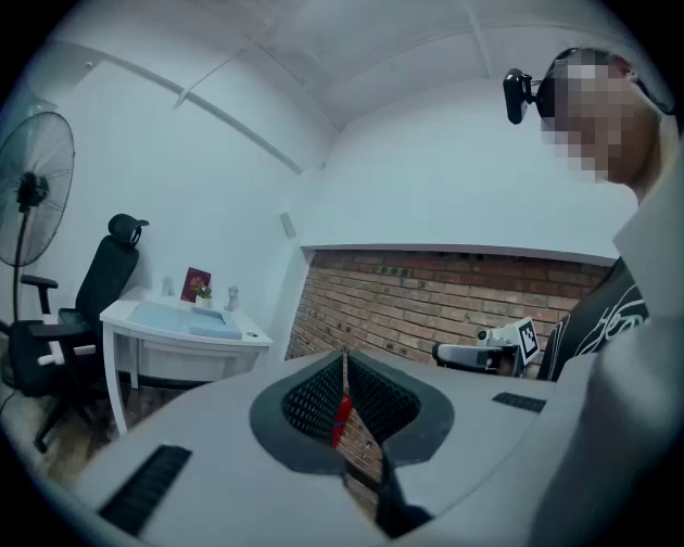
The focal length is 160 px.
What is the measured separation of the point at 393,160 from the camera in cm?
97.6

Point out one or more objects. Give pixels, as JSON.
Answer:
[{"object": "desk", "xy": [119, 310]}]

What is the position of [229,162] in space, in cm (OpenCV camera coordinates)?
(-84.1, -83.3, 93.7)

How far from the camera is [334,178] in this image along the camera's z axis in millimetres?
1338

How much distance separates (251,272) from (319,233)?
0.625m

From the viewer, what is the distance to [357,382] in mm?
93

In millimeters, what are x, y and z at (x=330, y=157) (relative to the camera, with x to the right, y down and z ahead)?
(-121, -1241, 1533)

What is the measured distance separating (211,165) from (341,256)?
1.182 m

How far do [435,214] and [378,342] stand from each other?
723 mm

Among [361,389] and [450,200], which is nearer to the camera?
[361,389]

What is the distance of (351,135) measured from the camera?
1.444 metres

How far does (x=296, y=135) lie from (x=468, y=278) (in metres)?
1.782

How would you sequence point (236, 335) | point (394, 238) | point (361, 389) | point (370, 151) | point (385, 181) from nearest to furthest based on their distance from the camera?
1. point (361, 389)
2. point (236, 335)
3. point (394, 238)
4. point (385, 181)
5. point (370, 151)

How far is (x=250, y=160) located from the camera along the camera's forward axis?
3.433ft

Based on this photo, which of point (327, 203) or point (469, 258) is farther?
point (327, 203)

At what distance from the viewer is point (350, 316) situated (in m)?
1.001

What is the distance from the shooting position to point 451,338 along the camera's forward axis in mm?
625

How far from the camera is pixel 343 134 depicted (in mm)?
1558
